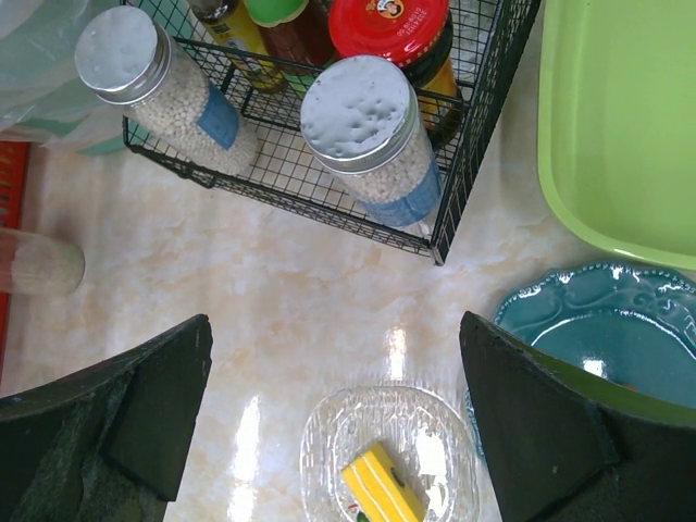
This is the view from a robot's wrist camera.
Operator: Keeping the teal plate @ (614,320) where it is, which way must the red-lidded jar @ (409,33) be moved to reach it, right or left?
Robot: right
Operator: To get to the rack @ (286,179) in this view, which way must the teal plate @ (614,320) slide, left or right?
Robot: left
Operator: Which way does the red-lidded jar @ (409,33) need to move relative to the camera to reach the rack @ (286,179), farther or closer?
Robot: farther
